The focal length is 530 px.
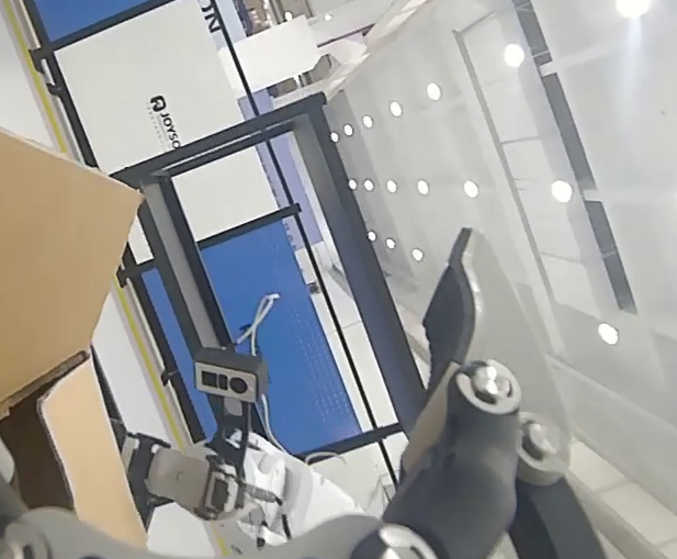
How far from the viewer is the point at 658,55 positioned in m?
4.093

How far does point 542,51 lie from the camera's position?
4725 millimetres

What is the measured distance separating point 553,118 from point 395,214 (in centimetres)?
220.5

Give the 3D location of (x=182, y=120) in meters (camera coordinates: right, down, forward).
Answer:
(-0.875, -0.913, 2.871)

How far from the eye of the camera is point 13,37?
244.1cm

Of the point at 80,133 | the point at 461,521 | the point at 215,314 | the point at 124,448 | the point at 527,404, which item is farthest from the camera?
the point at 80,133

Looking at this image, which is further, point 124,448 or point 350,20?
point 350,20

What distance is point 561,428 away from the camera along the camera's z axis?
9.7 centimetres

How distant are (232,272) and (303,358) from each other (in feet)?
2.218

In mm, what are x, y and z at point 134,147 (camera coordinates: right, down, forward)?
(-1162, -756, 2846)

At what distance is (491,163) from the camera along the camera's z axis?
18.292ft

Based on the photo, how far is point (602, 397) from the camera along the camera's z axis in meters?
5.848

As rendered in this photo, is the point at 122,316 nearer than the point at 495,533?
No

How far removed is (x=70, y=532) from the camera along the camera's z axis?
0.198ft

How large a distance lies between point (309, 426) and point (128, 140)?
2.060 meters

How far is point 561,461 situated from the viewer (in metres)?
0.092

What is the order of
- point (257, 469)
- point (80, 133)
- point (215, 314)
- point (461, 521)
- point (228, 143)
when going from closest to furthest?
1. point (461, 521)
2. point (257, 469)
3. point (228, 143)
4. point (215, 314)
5. point (80, 133)

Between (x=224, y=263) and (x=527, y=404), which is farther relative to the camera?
(x=224, y=263)

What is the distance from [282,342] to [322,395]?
0.414m

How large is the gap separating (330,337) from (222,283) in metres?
0.800

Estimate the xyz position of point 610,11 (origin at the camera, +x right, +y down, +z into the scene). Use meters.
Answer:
(2.028, -1.995, 4.195)

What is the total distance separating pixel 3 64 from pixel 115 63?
2.190ft

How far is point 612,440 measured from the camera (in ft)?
19.465
